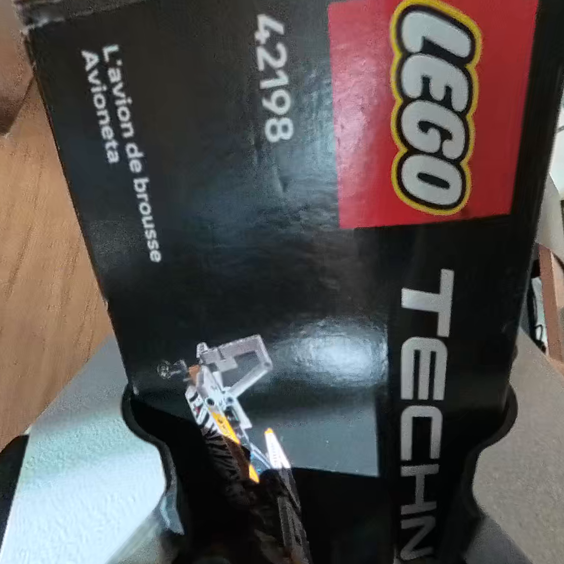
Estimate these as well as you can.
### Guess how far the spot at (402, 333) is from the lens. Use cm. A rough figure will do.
7

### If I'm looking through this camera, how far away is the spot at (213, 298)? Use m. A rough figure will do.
0.08

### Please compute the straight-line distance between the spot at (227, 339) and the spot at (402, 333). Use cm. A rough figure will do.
3

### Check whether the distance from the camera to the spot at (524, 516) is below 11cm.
yes

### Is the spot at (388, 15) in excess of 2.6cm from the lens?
yes

